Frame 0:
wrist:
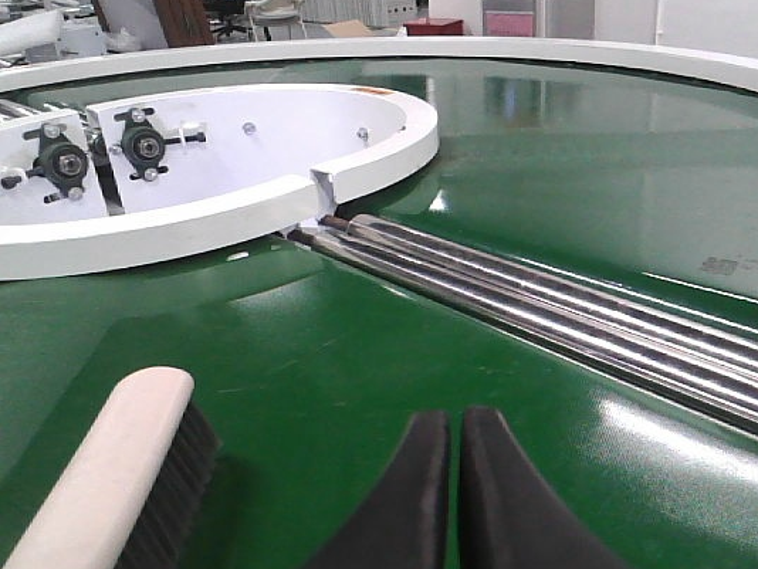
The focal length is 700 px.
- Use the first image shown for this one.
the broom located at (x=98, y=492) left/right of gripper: left
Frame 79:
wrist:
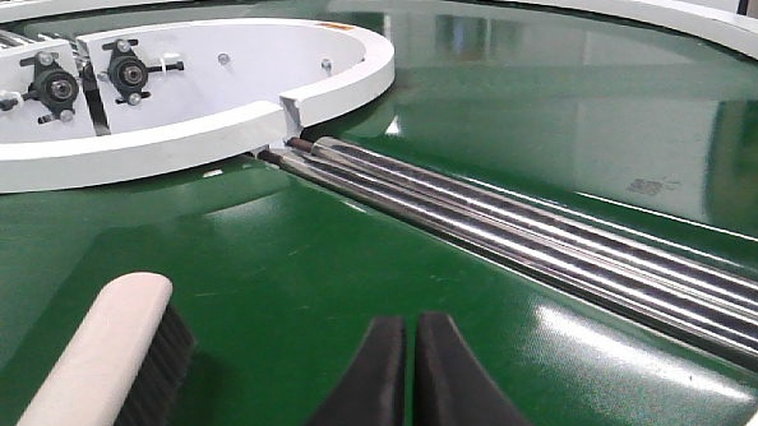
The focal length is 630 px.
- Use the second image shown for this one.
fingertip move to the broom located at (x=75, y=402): left: 131 millimetres, down: 92 millimetres, forward: 108 millimetres
